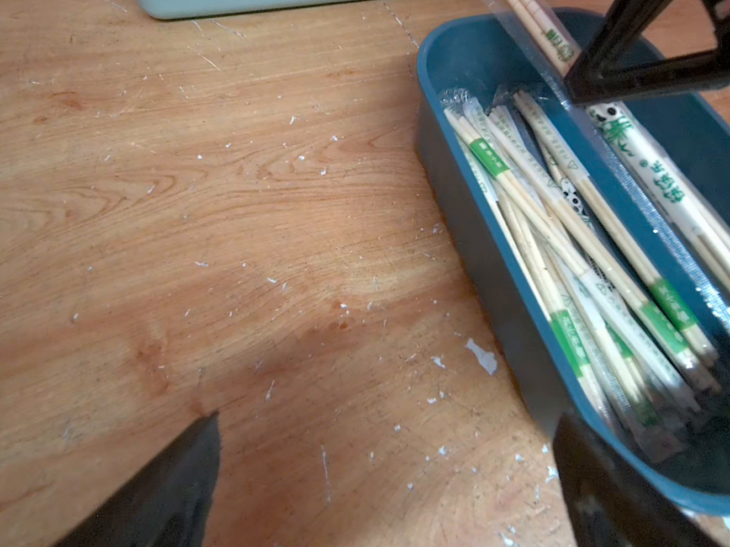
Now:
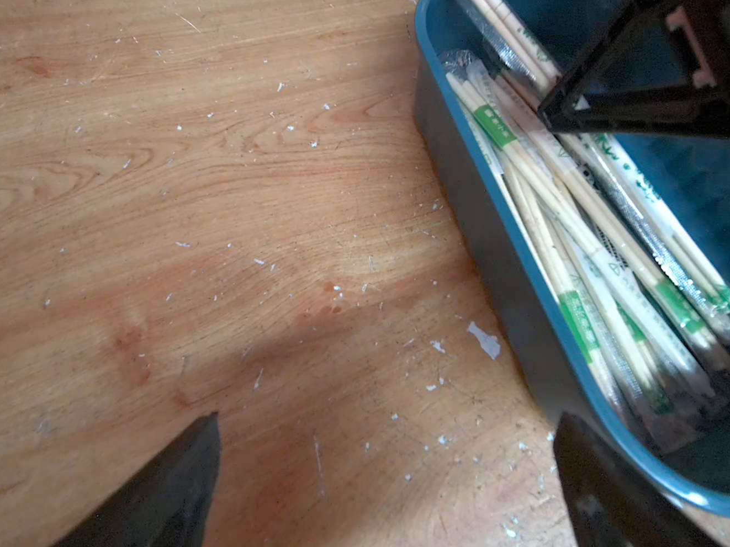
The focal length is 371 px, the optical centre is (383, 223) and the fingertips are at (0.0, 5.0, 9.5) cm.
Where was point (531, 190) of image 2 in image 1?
[523, 216]
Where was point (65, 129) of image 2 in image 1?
[96, 157]
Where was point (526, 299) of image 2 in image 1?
[519, 316]
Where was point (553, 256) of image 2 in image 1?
[544, 277]
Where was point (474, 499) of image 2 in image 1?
[473, 508]
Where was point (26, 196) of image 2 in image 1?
[58, 218]
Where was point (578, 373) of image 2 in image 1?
[569, 386]
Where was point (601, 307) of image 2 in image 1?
[590, 325]
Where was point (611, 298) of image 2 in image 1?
[599, 316]
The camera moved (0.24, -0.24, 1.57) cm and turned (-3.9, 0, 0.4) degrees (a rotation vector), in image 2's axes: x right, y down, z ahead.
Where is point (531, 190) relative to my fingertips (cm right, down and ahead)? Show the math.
In image 1: (523, 216)
Lens distortion: small
With the camera's turn undone = (523, 216) rotated by (3.9, 0, -0.4) degrees = (523, 190)
Parallax in x = 523 - 531 = -8 px, too small to triangulate
Depth by eye ≈ 21.4 cm
Right of the camera = (x - centre x) × depth / focal length = (531 - 383) × 21.4 / 371 = 8.5 cm
Down from the camera = (y - centre y) × depth / focal length = (190 - 223) × 21.4 / 371 = -1.9 cm
From the fingertips = (right, down, depth) - fingertips = (8.5, -1.9, 21.4) - (0.0, 5.0, 9.5) = (8.5, -6.9, 11.9) cm
Between the fingers? no
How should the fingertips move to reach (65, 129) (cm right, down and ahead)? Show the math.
In image 1: (96, 157)
Lens distortion: small
With the camera's turn undone = (96, 157) rotated by (3.9, 0, -0.4) degrees = (91, 133)
Parallax in x = 91 - 65 = 26 px
Pixels from centre = 91 - 383 = -292 px
Depth = (focal length × move right - pixels from centre × move ahead) / parallax = (371 × 0.24 - (-292) × 1.57) / 26 = (89.04 - (-458.44)) / 26 = 547.48 / 26 = 21.1 cm
Right of the camera ≈ -18.1 cm
Down from the camera ≈ -5.0 cm
From the fingertips = (right, down, depth) - fingertips = (-18.1, -5.0, 21.1) - (0.0, 5.0, 9.5) = (-18.1, -10.0, 11.6) cm
Between the fingers? no
